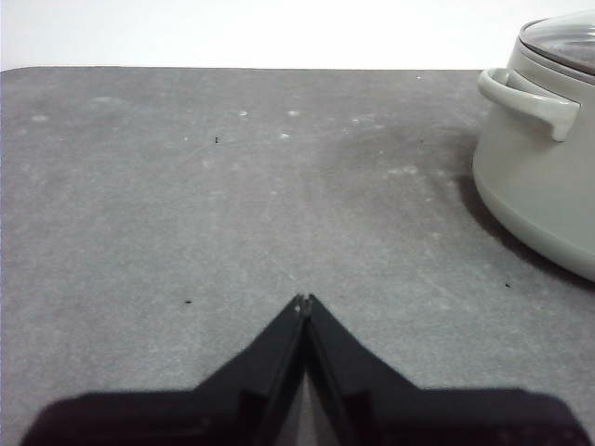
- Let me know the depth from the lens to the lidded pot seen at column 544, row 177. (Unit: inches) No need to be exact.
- Looking through the camera, the lidded pot seen at column 544, row 177 is about 11 inches away.
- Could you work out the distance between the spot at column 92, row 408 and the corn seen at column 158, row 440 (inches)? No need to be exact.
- This photo doesn't show any corn.
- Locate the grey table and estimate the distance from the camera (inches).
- column 233, row 186, 15 inches
